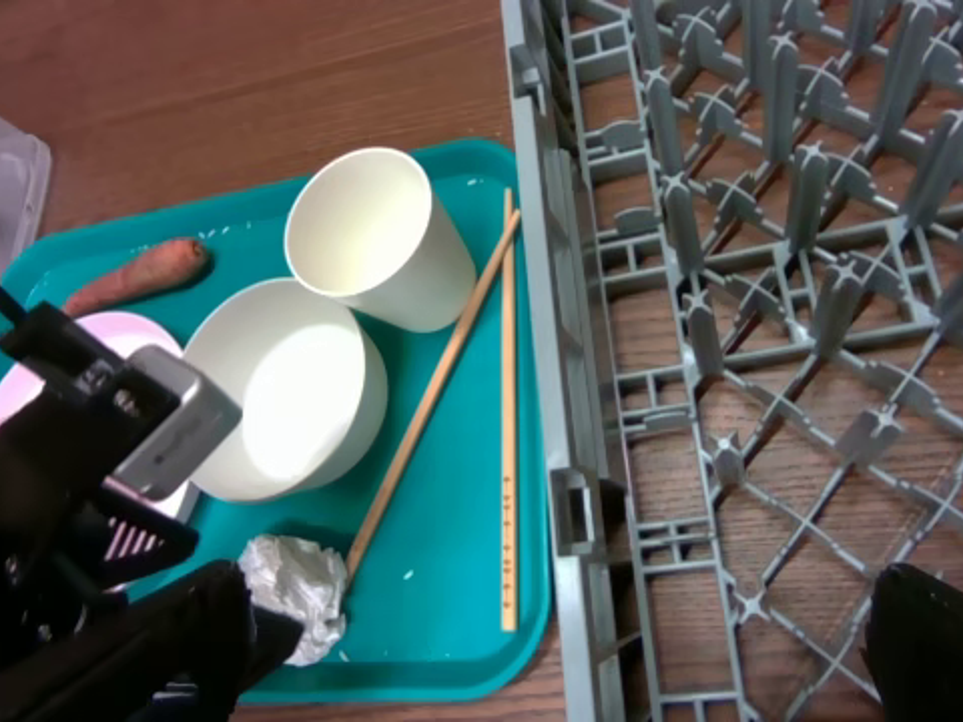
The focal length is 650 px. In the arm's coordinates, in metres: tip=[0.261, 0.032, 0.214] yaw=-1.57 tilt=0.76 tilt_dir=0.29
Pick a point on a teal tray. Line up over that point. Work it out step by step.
Teal tray: at (428, 648)
Going straight down, the gripper lands at: (679, 568)
Gap right in the image ≈ -0.125 m
Gap up in the image ≈ -0.041 m
Image right, in the arm's axes = (cos(yaw), sin(yaw)) = (cos(-1.57), sin(-1.57)) = (0.001, -1.000)
Image up, in the arm's axes = (-sin(yaw), cos(yaw)) = (1.000, 0.001)
Move = gap right × image right + gap up × image up = -0.125 × (0.001, -1.000) + (-0.041) × (1.000, 0.001) = (-0.041, 0.125) m
Target = tip + move = (0.261, 0.032) + (-0.041, 0.125) = (0.220, 0.157) m
Distance to move = √((-0.041)² + 0.125²) = 0.132 m
Lined up before the move (within 0.02 m)? 0.132 ≥ 0.02, so no
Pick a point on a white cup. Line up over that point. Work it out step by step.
White cup: at (374, 249)
Going straight down, the gripper lands at: (679, 568)
Gap right in the image ≈ -0.151 m
Gap up in the image ≈ 0.158 m
Image right, in the arm's axes = (cos(yaw), sin(yaw)) = (cos(-1.57), sin(-1.57)) = (0.001, -1.000)
Image up, in the arm's axes = (-sin(yaw), cos(yaw)) = (1.000, 0.001)
Move = gap right × image right + gap up × image up = -0.151 × (0.001, -1.000) + 0.158 × (1.000, 0.001) = (0.158, 0.151) m
Target = tip + move = (0.261, 0.032) + (0.158, 0.151) = (0.419, 0.183) m
Distance to move = √(0.158² + 0.151²) = 0.219 m
Lined up before the move (within 0.02 m)? 0.219 ≥ 0.02, so no
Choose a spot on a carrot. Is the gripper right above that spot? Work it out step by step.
Carrot: at (169, 263)
Going straight down, the gripper lands at: (679, 568)
Gap right in the image ≈ -0.314 m
Gap up in the image ≈ 0.179 m
Image right, in the arm's axes = (cos(yaw), sin(yaw)) = (cos(-1.57), sin(-1.57)) = (0.001, -1.000)
Image up, in the arm's axes = (-sin(yaw), cos(yaw)) = (1.000, 0.001)
Move = gap right × image right + gap up × image up = -0.314 × (0.001, -1.000) + 0.179 × (1.000, 0.001) = (0.179, 0.314) m
Target = tip + move = (0.261, 0.032) + (0.179, 0.314) = (0.440, 0.346) m
Distance to move = √(0.179² + 0.314²) = 0.361 m
Lined up (within 0.02 m)? 0.361 ≥ 0.02, so no
